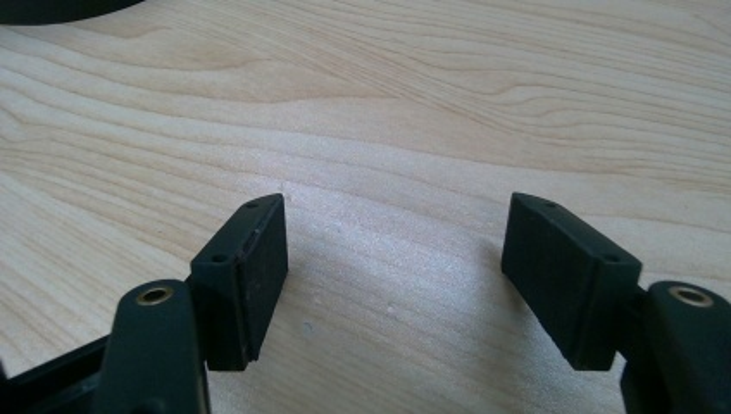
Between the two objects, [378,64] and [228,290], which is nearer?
[228,290]

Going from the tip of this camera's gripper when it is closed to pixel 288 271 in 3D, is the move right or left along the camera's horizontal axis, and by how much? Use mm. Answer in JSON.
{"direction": "left", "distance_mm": 31}

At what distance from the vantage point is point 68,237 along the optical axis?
11.4 centimetres

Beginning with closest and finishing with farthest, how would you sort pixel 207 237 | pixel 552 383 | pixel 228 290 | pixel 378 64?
pixel 228 290 < pixel 552 383 < pixel 207 237 < pixel 378 64

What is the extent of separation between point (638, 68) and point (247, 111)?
0.149 meters

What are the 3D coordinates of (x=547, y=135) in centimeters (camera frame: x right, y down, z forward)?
(6.3, -2.4, 12.8)

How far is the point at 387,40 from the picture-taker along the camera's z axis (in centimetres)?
15.4

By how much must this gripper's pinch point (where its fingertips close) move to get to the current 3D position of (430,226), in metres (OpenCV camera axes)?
(0.011, 0.000, 0.000)

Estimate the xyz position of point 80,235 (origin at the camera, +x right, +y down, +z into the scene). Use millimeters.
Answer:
(-87, 9, 114)

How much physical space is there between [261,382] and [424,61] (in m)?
0.125

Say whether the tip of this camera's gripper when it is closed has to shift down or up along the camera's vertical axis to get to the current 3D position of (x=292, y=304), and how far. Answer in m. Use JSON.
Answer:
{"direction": "down", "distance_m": 0.020}

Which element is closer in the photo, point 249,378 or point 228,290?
point 228,290

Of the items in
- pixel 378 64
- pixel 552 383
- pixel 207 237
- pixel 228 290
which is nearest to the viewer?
pixel 228 290

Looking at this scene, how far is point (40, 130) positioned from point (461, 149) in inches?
5.96

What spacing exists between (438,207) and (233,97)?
87 millimetres

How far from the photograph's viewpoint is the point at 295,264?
10.8 centimetres

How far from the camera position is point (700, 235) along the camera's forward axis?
0.357 feet

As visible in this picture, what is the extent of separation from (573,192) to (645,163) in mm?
29

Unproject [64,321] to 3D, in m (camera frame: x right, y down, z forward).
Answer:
(-0.082, 0.031, 0.101)

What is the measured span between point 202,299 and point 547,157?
0.365ft

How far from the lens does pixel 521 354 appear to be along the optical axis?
0.095 meters

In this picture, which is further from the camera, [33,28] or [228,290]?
[33,28]

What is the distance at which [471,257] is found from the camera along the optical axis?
10.7 centimetres

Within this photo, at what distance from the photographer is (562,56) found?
0.147m

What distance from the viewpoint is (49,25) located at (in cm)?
16.7

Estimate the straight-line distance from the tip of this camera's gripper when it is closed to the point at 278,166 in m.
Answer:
0.044

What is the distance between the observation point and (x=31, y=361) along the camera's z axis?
9.7 centimetres
